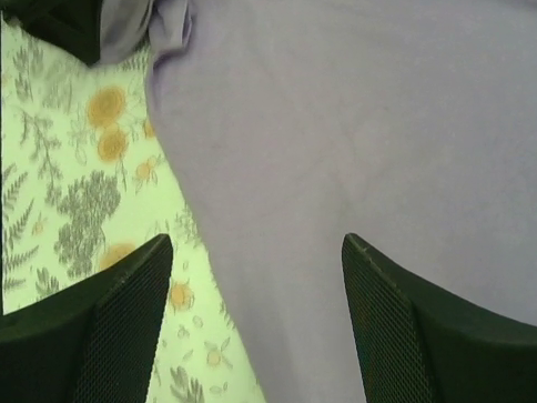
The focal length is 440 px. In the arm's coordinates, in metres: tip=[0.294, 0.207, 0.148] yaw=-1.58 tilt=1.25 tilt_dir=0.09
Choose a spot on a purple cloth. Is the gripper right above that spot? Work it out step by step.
Purple cloth: pixel (401, 88)
Where the gripper would land: (320, 294)
Offset right in the picture ≈ 0.063 m
Offset up in the picture ≈ 0.134 m
Picture right, in the arm's axes = (cos(yaw), sin(yaw)) = (cos(-1.58), sin(-1.58)) = (-0.009, -1.000)
Picture up, in the arm's axes = (-sin(yaw), cos(yaw)) = (1.000, -0.009)
Move = offset right * picture right + offset up * picture up = 0.063 * (-0.009, -1.000) + 0.134 * (1.000, -0.009) = (0.133, -0.064) m
New position = tip + move = (0.294, 0.207) + (0.133, -0.064) = (0.427, 0.143) m
Length of the move = sqrt(0.133^2 + (-0.064)^2) = 0.148 m
Lined up (within 0.02 m)? 0.148 >= 0.02, so no
